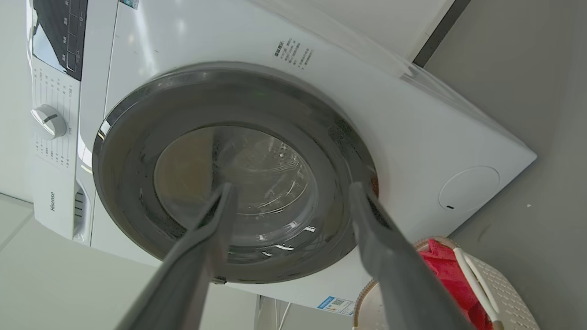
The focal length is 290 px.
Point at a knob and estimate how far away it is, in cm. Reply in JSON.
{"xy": [50, 125], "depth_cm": 45.0}
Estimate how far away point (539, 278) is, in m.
0.45
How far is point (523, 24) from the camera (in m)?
0.65
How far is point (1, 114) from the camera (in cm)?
105.3
